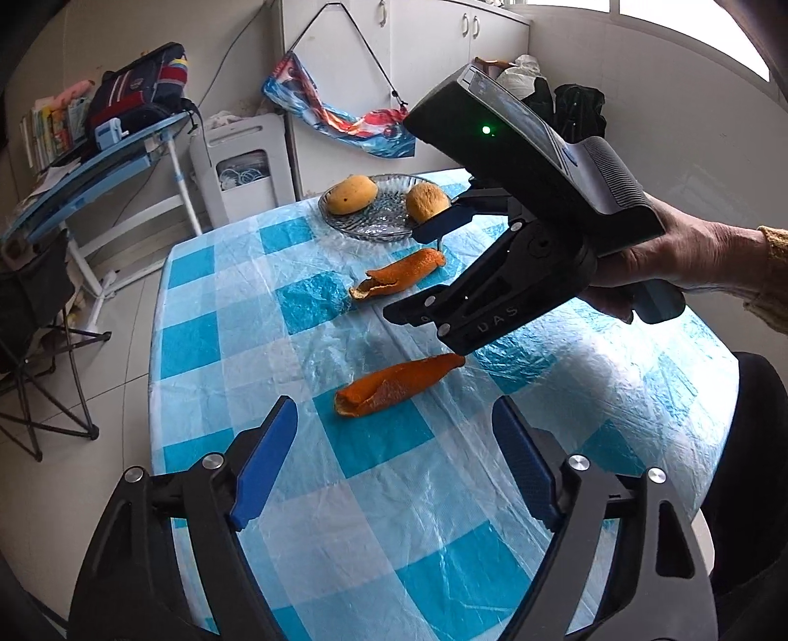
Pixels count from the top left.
### Jaw opening for the shorter peel? Use metres.
0.021 meters.

### Could you tell me how long the shorter peel is in the real world? Use metres.
0.079 meters.

### Depth reading at the shorter peel? Use metres.
0.164 meters.

